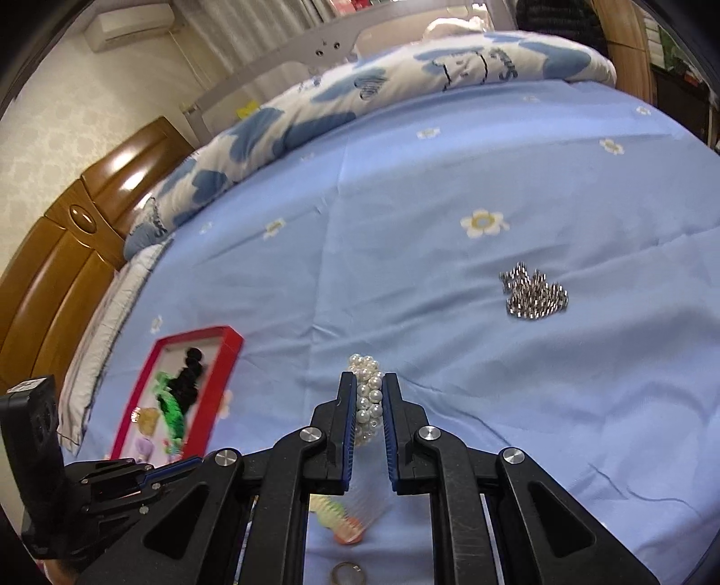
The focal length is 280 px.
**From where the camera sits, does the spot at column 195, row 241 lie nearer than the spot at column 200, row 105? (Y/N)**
Y

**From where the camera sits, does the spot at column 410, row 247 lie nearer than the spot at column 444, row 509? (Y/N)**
N

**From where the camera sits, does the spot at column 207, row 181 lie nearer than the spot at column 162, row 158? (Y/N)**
Y

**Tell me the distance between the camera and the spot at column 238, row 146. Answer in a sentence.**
It's about 69.9 centimetres away.

